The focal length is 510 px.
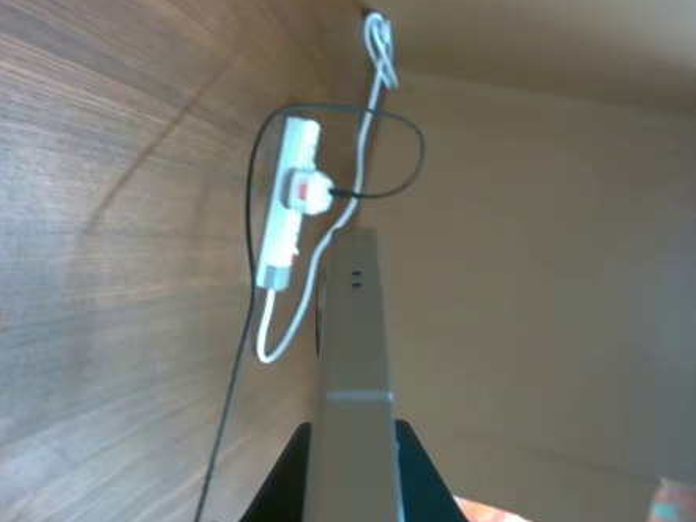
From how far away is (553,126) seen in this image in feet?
2.89

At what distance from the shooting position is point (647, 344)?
0.88 meters

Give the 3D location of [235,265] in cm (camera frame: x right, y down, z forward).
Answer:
(-11.9, 0.5, 54.5)

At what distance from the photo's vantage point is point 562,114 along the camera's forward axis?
0.87m

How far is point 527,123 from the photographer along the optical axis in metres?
0.89

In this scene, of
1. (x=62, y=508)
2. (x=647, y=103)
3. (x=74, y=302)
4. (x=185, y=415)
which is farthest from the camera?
(x=647, y=103)

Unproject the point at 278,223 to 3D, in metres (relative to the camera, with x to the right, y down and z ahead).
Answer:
(-0.080, -0.044, 0.597)

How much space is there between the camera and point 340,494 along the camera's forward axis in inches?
2.68

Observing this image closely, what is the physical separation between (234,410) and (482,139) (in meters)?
0.62

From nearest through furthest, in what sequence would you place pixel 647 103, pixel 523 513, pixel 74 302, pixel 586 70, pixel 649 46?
pixel 74 302 < pixel 649 46 < pixel 586 70 < pixel 647 103 < pixel 523 513

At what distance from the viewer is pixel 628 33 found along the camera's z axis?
61.4cm

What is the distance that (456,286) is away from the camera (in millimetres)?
954

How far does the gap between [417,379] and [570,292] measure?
0.32 metres

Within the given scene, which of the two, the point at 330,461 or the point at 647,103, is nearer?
the point at 330,461

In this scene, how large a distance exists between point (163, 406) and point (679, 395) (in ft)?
2.78

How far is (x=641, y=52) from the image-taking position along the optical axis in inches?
25.74

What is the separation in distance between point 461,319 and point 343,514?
36.17 inches

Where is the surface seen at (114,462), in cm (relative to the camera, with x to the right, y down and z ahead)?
(-19.2, 16.6, 41.8)

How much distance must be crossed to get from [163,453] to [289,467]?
0.48 meters

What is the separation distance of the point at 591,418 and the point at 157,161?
2.827ft

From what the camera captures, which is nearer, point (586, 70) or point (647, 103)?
point (586, 70)

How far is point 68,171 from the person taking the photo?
30.5 cm

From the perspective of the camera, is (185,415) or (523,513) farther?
(523,513)
